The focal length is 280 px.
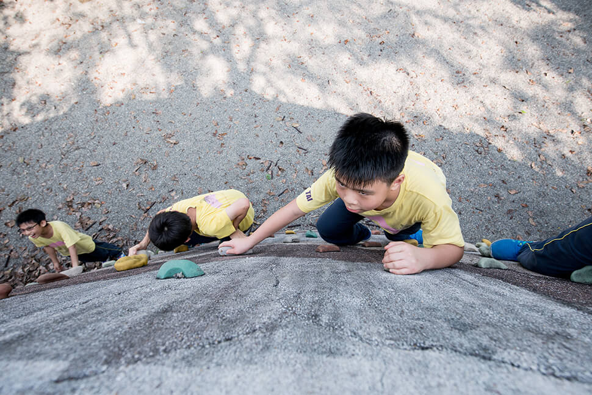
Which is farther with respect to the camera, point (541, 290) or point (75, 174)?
point (75, 174)

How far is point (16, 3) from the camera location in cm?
739

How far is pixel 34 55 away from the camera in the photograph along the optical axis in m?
6.58

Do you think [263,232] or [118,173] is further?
[118,173]

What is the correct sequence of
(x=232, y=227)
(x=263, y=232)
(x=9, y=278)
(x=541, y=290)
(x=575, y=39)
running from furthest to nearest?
(x=575, y=39)
(x=9, y=278)
(x=232, y=227)
(x=263, y=232)
(x=541, y=290)

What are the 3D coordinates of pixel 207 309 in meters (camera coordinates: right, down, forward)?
(-0.37, 0.48, 1.17)

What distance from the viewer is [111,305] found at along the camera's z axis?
4.17ft

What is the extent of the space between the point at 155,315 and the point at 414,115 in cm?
556

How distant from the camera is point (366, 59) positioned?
6.27 meters

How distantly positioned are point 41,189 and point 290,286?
549cm

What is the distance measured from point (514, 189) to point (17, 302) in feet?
19.2

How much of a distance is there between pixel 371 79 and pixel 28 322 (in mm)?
6320

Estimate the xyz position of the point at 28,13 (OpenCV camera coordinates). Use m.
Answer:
(-6.98, -4.79, 7.23)

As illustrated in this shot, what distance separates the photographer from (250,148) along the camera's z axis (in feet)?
16.9

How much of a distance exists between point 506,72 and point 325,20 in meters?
4.25

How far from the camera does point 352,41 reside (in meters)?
6.55

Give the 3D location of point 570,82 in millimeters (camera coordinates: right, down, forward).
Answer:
(5501, -2296, 5551)

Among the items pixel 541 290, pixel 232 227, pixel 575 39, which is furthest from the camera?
pixel 575 39

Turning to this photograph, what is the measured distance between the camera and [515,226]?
161 inches

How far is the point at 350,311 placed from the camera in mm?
1158

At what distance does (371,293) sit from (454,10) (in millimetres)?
8340

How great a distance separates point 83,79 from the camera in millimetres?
6176

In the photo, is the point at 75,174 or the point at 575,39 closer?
the point at 75,174
